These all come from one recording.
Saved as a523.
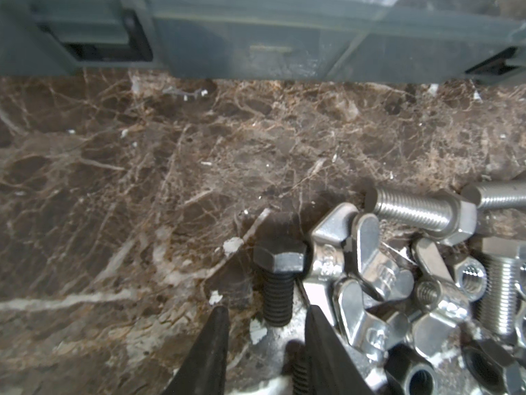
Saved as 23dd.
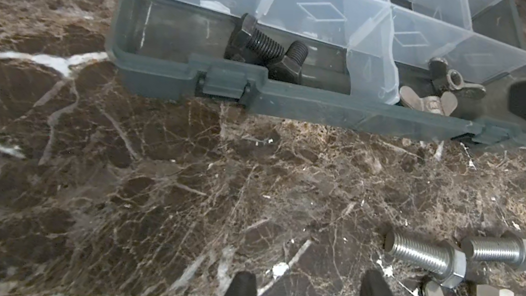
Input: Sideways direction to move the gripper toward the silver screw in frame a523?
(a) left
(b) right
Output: b
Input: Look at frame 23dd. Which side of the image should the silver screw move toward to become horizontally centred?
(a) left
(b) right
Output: a
